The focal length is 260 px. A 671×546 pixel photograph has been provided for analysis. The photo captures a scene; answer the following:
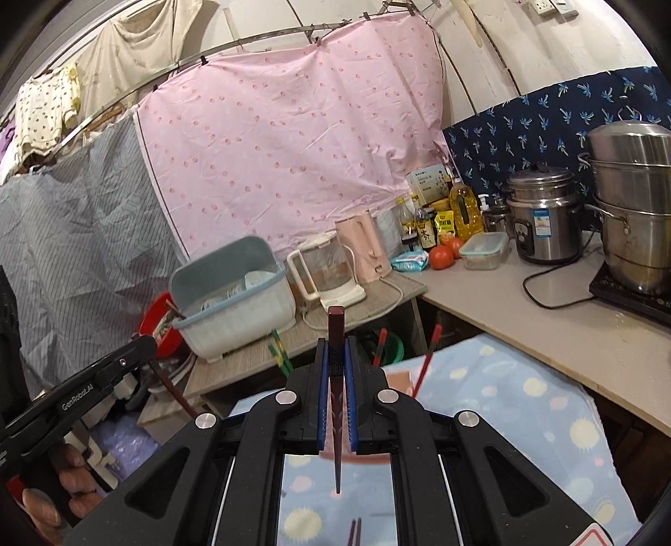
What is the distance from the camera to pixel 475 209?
85.0 centimetres

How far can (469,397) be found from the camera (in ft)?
1.291

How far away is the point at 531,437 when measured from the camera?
0.252 metres

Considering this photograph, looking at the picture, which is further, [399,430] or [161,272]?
[161,272]

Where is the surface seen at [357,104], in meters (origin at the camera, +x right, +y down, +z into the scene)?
(0.092, -0.795, 0.967)

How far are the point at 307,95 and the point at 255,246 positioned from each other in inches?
26.77

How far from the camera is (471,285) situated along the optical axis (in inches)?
27.25

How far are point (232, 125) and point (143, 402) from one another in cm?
122.3

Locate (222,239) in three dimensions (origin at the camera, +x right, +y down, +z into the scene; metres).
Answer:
(-0.443, -0.167, 0.926)

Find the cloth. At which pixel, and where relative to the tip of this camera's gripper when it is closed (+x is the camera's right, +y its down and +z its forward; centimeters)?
(503, 387), offset (30.2, 15.3, 24.6)

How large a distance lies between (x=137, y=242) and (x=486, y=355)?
121.2 cm

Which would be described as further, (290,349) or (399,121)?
(399,121)

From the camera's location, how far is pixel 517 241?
64.5 cm

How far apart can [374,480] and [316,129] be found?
1.121 metres

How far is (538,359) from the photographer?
1.262 feet

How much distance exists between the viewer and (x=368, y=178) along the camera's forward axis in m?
1.043

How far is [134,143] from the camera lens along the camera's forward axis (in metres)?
0.701
